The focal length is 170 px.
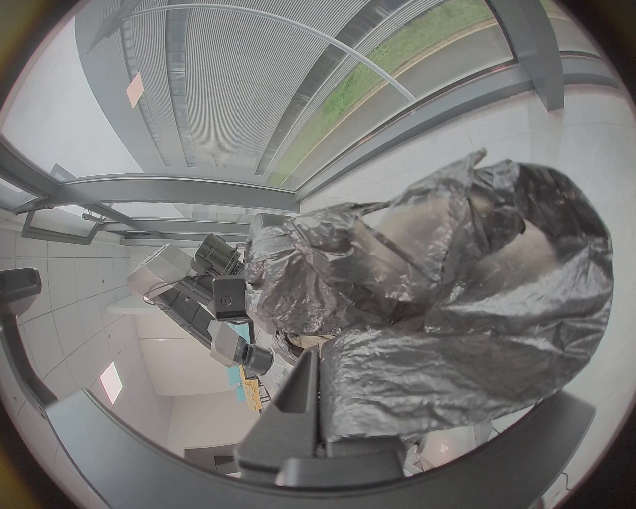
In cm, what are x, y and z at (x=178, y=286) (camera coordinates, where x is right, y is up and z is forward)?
(-27.4, -6.3, 27.7)

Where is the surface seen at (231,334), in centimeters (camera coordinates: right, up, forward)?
(-24.7, -22.8, 43.5)

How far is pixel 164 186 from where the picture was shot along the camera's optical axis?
818 mm

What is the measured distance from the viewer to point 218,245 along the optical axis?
25.1cm

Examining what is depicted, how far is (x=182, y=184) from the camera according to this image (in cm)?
87.0

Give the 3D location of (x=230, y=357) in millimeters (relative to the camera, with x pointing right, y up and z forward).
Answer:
(-241, -283, 400)

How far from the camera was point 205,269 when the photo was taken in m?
0.24

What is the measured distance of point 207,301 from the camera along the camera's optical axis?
0.960ft

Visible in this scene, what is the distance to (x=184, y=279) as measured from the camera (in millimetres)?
275

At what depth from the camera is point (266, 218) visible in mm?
505

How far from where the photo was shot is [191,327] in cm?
38.1

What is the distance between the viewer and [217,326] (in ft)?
1.38
